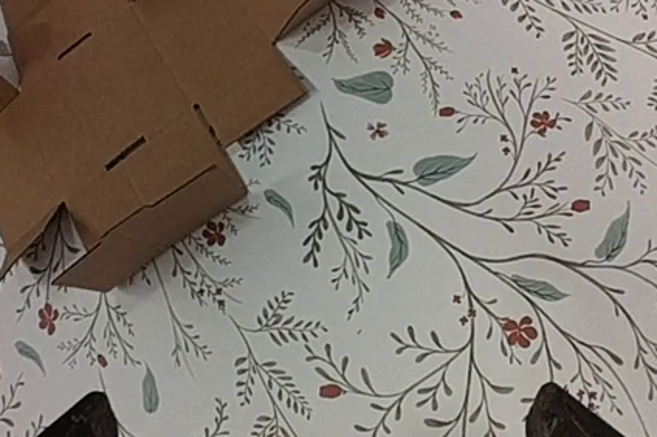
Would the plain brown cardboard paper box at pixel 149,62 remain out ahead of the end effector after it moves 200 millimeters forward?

Yep.

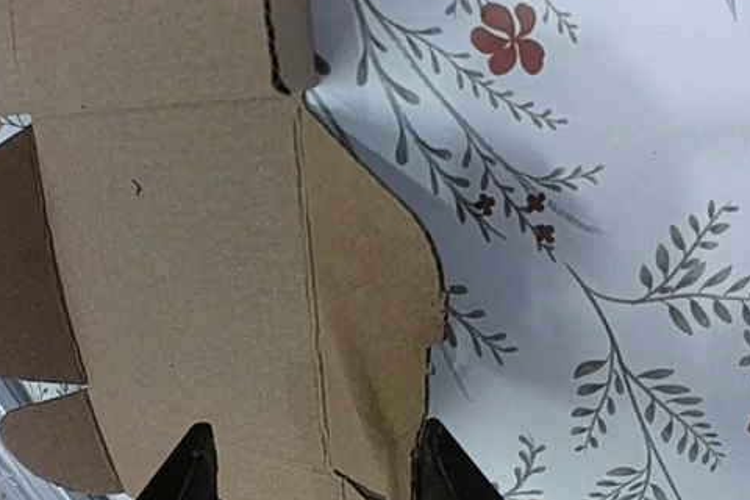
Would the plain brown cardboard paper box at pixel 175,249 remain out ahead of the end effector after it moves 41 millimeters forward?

Yep.

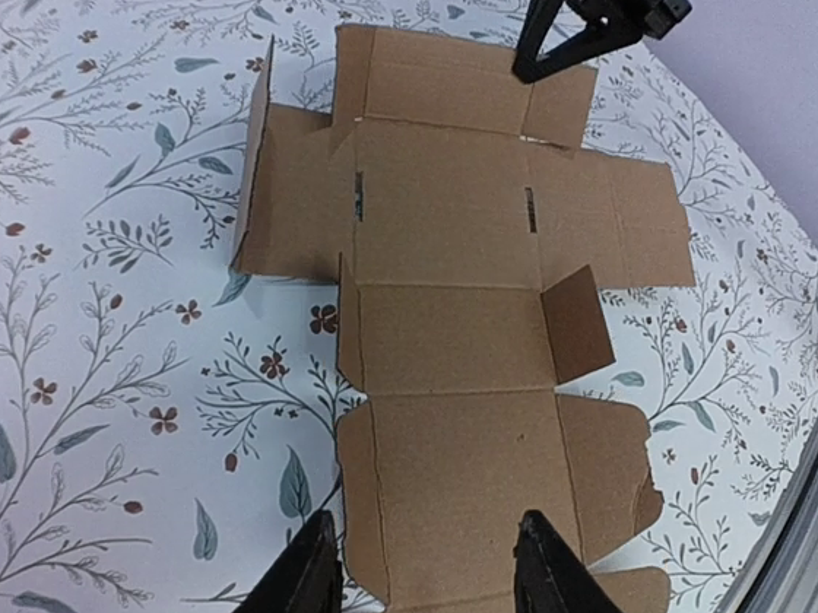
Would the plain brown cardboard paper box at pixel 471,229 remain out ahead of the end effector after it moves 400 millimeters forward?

Nope.

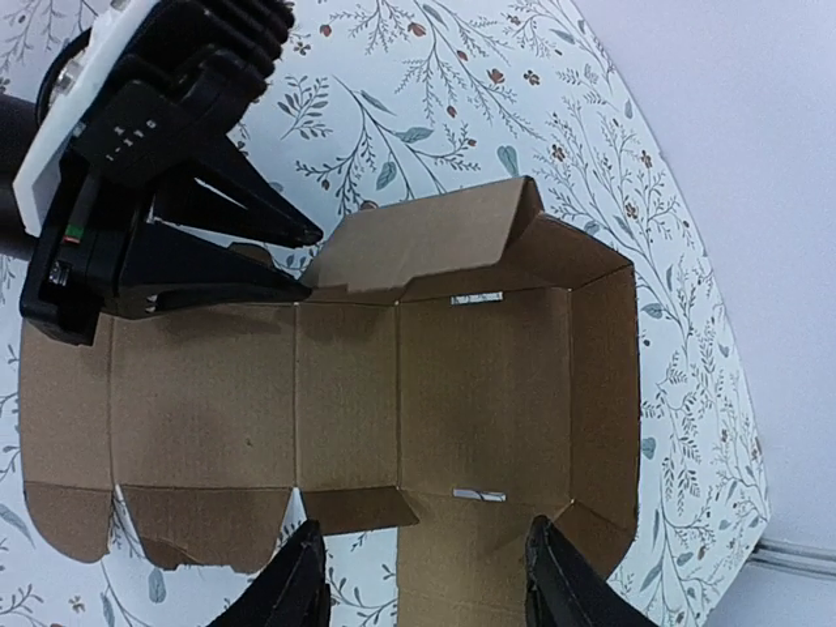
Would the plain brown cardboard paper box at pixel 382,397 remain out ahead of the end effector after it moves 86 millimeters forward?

Yep.

